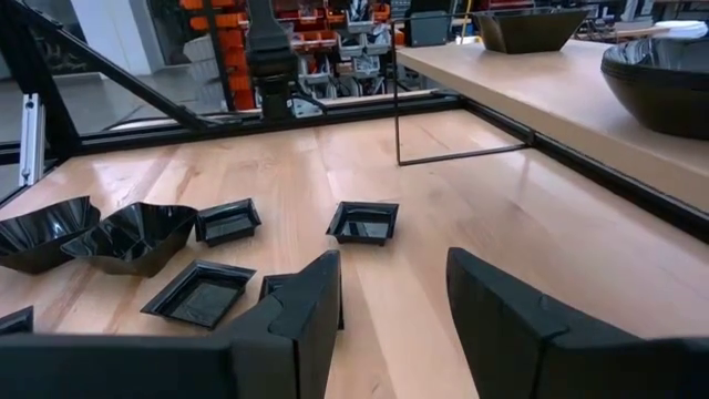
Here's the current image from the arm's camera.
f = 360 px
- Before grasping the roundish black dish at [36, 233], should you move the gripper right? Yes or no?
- No.
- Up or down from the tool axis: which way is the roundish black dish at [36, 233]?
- Down.
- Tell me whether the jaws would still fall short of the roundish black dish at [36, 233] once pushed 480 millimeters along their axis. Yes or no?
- No.
